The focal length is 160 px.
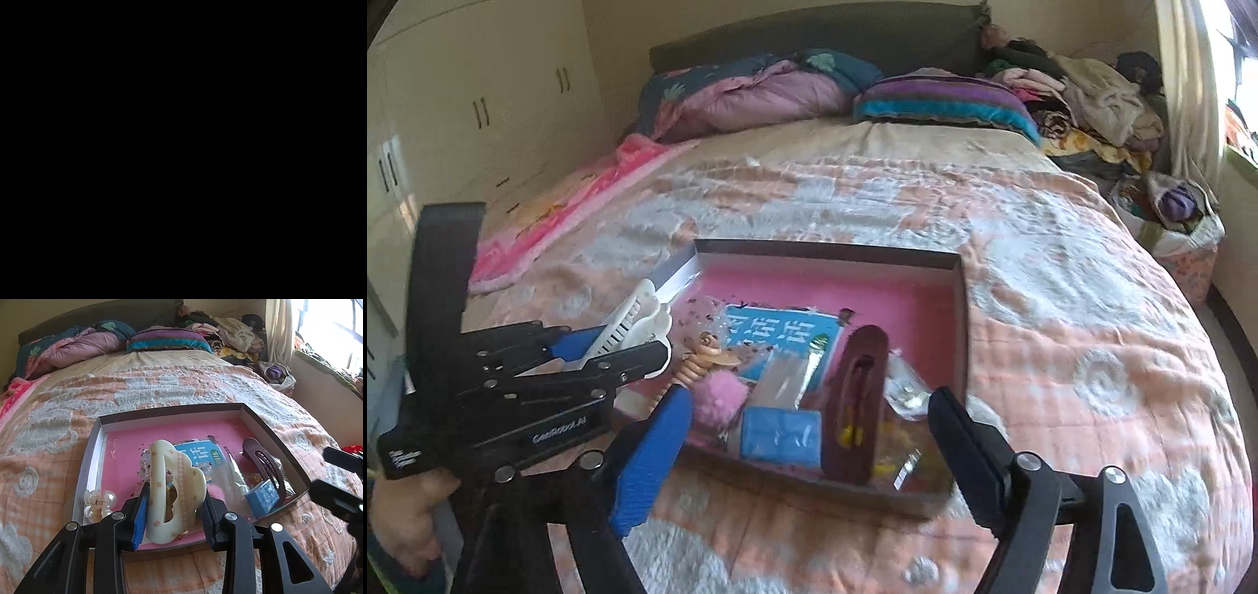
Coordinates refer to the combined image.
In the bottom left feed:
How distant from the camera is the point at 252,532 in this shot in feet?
0.211

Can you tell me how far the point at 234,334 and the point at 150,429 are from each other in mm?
1602

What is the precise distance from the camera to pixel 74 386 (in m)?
0.435

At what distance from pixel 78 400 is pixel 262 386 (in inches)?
25.39

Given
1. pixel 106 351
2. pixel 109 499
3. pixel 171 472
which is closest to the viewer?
pixel 171 472

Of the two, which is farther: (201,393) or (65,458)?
(201,393)

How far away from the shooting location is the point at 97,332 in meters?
0.807

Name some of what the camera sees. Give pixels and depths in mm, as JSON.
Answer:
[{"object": "pink-lined box", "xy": [275, 437], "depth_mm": 240}, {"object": "quilted bed", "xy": [47, 430], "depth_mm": 269}]

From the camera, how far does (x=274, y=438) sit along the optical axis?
0.793ft

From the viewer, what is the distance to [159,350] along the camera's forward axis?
92.2 cm

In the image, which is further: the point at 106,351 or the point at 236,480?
the point at 106,351

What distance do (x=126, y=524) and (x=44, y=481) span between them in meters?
0.220

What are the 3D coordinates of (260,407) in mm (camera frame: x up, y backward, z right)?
(110, -392, 226)

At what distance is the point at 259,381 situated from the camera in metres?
0.582

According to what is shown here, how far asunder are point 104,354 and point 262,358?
1.601 m

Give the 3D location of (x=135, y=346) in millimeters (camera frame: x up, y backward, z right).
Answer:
(679, -860, -300)

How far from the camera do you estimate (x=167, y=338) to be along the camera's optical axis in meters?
0.889

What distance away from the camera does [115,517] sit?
0.072 meters
